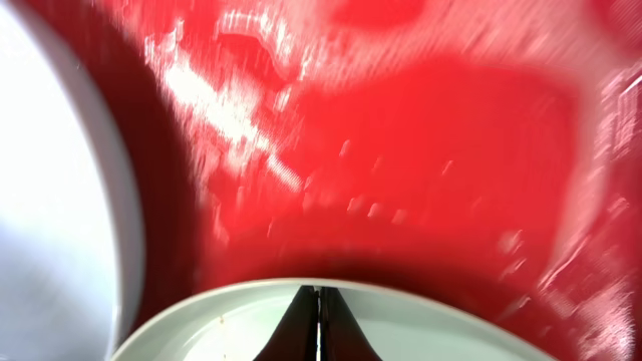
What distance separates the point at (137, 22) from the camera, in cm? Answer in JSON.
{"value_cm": 10.0}
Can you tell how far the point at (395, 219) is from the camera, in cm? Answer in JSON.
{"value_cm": 9.2}
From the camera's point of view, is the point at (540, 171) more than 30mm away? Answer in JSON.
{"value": true}
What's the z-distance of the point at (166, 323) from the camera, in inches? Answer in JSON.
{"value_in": 4.3}
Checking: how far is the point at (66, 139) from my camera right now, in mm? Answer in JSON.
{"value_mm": 110}
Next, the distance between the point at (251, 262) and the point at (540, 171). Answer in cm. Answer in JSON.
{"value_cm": 8.6}
